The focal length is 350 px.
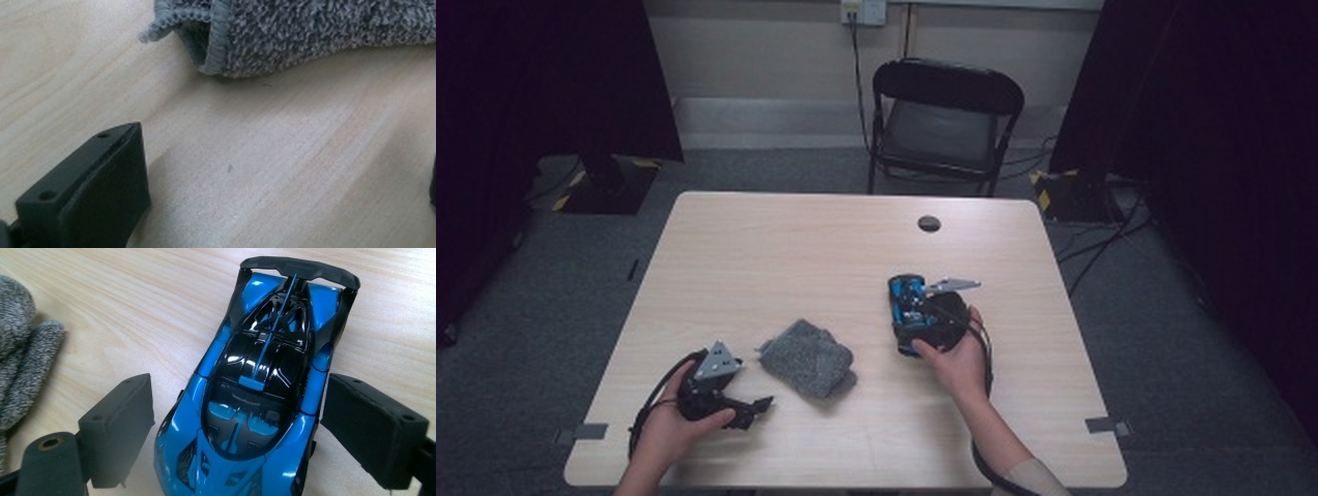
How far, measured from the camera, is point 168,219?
3.95 inches

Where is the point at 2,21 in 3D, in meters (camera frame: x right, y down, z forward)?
(-0.082, -0.039, 0.142)

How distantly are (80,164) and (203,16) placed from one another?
0.050 metres

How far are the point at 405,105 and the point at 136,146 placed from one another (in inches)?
3.40

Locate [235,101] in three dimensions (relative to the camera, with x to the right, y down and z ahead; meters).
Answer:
(0.006, -0.008, 0.116)

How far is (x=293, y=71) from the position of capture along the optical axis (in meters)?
0.120

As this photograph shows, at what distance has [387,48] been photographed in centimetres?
12.1

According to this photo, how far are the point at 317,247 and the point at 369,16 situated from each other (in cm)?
6.7

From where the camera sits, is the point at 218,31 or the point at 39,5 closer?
the point at 218,31

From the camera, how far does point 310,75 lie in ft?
0.389

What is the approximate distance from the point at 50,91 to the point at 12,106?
0.041ft

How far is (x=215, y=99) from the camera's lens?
0.385 feet

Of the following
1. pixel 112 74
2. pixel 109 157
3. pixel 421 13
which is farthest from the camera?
pixel 112 74

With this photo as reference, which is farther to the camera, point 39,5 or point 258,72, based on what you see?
point 39,5

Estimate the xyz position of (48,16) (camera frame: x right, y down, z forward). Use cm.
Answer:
(-6.5, -4.2, 14.1)

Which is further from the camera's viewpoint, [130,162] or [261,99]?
[261,99]

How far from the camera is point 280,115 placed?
11.2 cm

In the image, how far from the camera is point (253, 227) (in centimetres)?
9.7

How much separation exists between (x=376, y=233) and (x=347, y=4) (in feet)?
0.212

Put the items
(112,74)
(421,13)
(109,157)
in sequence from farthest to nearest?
(112,74) → (421,13) → (109,157)

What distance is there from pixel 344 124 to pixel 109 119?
76 millimetres

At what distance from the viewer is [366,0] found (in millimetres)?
93

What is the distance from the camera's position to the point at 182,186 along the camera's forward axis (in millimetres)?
105
